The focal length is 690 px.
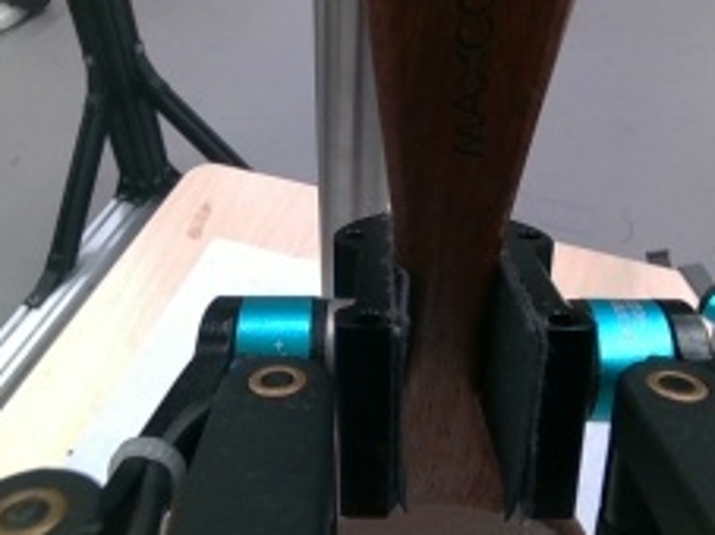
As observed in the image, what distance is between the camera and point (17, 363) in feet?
4.007

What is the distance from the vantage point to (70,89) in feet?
5.819

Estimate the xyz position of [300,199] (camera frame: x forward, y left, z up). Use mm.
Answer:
(606, 50, 60)

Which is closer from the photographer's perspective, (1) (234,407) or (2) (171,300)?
(1) (234,407)

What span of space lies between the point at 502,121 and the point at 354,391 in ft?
0.114

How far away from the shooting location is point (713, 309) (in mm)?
307

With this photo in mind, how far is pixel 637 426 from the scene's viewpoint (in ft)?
0.215

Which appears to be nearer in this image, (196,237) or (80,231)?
(196,237)

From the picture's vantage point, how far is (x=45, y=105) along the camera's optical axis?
1731 mm

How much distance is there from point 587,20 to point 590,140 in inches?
23.80

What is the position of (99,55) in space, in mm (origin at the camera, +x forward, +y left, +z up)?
(1239, 471, 388)

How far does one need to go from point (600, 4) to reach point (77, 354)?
209.6 cm

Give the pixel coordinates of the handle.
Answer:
[461, 55]

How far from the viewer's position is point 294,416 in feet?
0.210

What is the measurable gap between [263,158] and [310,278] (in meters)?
1.126

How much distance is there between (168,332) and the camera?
490 mm

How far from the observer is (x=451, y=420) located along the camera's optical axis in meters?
0.099

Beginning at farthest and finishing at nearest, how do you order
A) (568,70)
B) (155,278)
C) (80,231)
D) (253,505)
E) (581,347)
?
(568,70)
(80,231)
(155,278)
(581,347)
(253,505)
